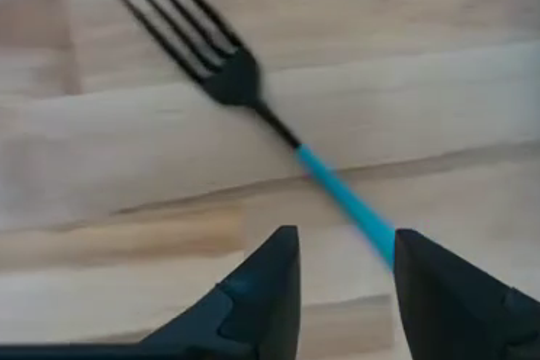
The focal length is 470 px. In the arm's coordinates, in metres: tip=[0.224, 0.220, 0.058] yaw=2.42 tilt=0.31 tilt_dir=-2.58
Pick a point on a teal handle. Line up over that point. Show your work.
Teal handle: pixel (378, 228)
Where the gripper would land: (318, 208)
Error right in the image ≈ 0.023 m
Error up in the image ≈ -0.008 m
Image right, in the arm's axes = (cos(yaw), sin(yaw)) = (cos(2.42), sin(2.42)) = (-0.751, 0.661)
Image up, in the arm's axes = (-sin(yaw), cos(yaw)) = (-0.661, -0.751)
Move = error right × image right + error up × image up = 0.023 × (-0.751, 0.661) + (-0.008) × (-0.661, -0.751) = (-0.012, 0.021) m
Target = tip + move = (0.224, 0.220) + (-0.012, 0.021) = (0.212, 0.241) m
Length of the move = √((-0.012)² + 0.021²) = 0.024 m
Lined up to begin with (within 0.02 m)? 0.024 ≥ 0.02, so no
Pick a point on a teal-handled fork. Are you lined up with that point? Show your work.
Teal-handled fork: pixel (196, 38)
Where the gripper would land: (318, 208)
Error right in the image ≈ -0.043 m
Error up in the image ≈ 0.061 m
Image right, in the arm's axes = (cos(yaw), sin(yaw)) = (cos(2.42), sin(2.42)) = (-0.751, 0.661)
Image up, in the arm's axes = (-sin(yaw), cos(yaw)) = (-0.661, -0.751)
Move = error right × image right + error up × image up = -0.043 × (-0.751, 0.661) + 0.061 × (-0.661, -0.751) = (-0.008, -0.074) m
Target = tip + move = (0.224, 0.220) + (-0.008, -0.074) = (0.216, 0.146) m
Length of the move = √((-0.008)² + (-0.074)²) = 0.074 m
Lined up (within 0.02 m)? 0.074 ≥ 0.02, so no
